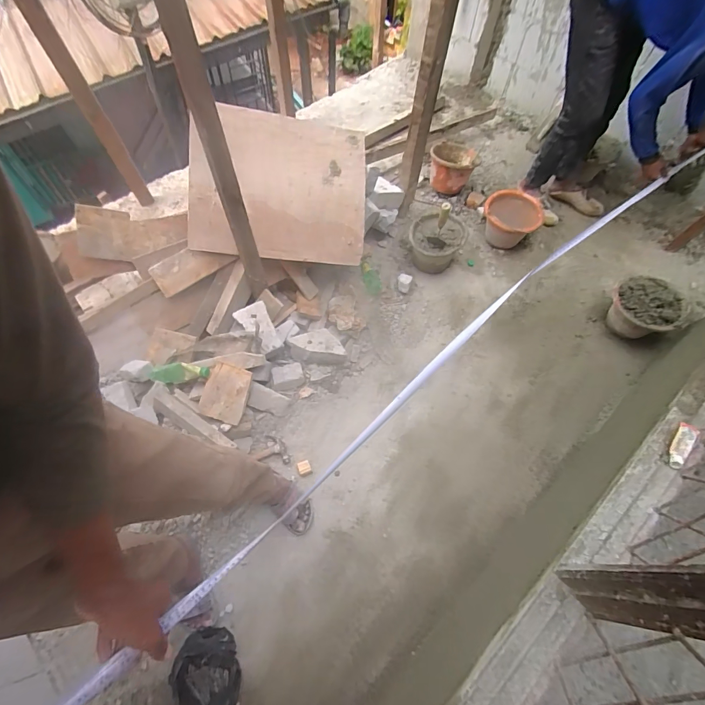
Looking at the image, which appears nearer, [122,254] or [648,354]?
[122,254]

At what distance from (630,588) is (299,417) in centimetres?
102.2

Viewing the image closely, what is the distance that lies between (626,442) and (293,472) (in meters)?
1.191

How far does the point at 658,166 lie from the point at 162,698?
2596 mm

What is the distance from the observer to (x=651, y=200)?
2209mm

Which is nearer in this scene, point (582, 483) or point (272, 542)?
point (272, 542)

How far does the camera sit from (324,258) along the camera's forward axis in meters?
1.504

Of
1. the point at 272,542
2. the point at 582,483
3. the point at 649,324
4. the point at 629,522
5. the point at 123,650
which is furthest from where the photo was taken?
the point at 649,324

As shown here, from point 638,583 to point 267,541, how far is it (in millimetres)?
968

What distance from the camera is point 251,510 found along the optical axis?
1.238 metres

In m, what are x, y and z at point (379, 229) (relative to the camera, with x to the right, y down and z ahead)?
(0.121, -0.571, 1.820)

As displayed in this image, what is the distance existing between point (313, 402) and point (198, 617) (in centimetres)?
74.4

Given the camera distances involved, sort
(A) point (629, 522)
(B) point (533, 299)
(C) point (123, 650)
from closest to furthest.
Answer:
(C) point (123, 650) < (A) point (629, 522) < (B) point (533, 299)

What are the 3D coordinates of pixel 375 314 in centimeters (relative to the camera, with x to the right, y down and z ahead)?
(9.0, -15.7, 161.8)

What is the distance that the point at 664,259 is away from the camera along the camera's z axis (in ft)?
6.397

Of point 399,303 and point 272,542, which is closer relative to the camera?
point 272,542

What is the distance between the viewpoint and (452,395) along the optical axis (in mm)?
1519

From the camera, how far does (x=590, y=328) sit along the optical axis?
1718mm

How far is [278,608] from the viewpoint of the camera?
1142mm

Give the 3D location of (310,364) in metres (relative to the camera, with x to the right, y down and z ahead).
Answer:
(-0.166, 0.047, 1.504)

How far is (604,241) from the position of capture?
199.1 cm

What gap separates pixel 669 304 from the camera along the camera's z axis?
5.028ft

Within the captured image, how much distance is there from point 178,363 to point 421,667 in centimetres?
121.4
